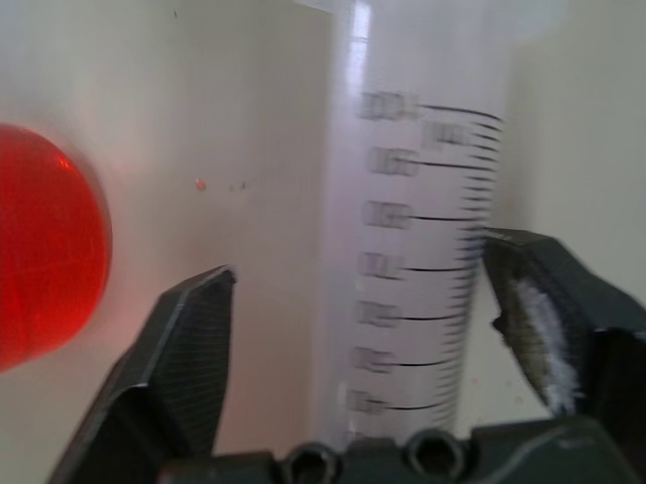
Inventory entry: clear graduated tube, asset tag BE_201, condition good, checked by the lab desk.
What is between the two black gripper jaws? A clear graduated tube
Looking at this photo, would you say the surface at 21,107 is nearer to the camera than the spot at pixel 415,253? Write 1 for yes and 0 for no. 0
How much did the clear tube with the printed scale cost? The photo doesn't show what the tube cost, so I can't tell.
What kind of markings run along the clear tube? Black graduation lines with numbers
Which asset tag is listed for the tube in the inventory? The tube's asset tag is listed as BE_201.
